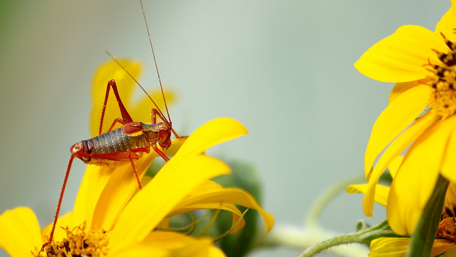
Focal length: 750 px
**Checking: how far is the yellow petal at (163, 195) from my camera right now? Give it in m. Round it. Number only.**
0.15

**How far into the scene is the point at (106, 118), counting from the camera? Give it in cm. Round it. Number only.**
21

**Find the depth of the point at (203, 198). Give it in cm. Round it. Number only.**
15

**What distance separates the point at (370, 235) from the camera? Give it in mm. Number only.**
159

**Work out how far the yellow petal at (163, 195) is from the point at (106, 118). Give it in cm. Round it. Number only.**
7

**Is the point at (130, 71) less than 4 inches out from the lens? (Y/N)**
N

